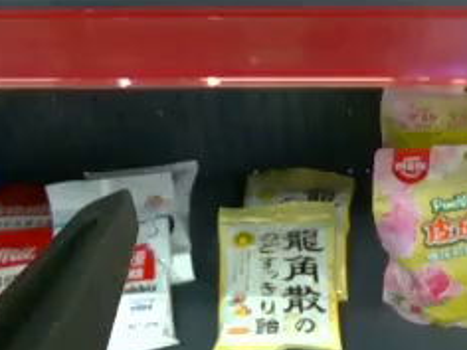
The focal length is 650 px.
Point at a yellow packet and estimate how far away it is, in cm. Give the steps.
Location: (280, 303)
Endpoints: (221, 283), (334, 281)
Apparent size = √((334 − 221)² + (283 − 281)²) = 113 px
Real size ≈ 12.0 cm
Depth = focal length × real size ÷ apparent size = 650 × 12.0 ÷ 113 = 69.0 cm
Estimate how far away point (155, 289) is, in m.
0.69
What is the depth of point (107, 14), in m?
0.33
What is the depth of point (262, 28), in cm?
33.1
